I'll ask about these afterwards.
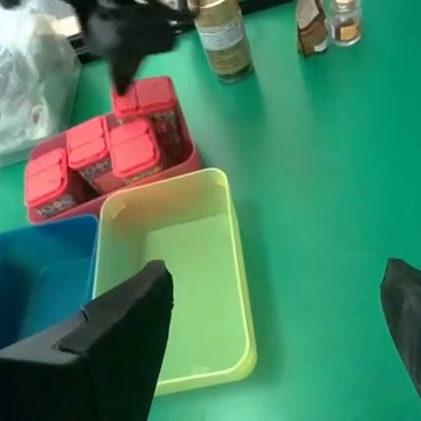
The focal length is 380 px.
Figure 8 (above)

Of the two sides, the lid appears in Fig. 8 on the left.
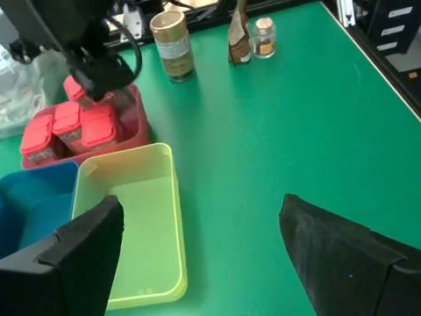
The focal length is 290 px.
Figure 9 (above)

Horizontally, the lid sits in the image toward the left.
